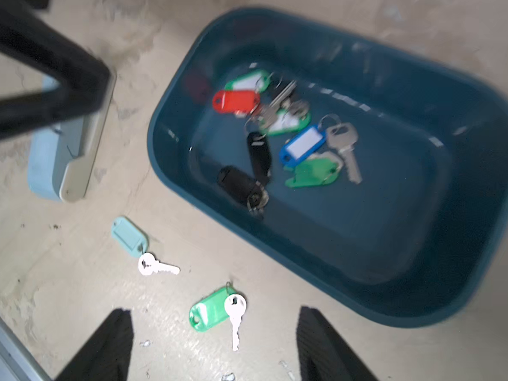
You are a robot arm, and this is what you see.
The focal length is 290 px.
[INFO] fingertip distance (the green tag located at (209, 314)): 0.180 meters
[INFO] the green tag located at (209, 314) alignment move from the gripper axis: left 0.006 meters, down 0.140 meters
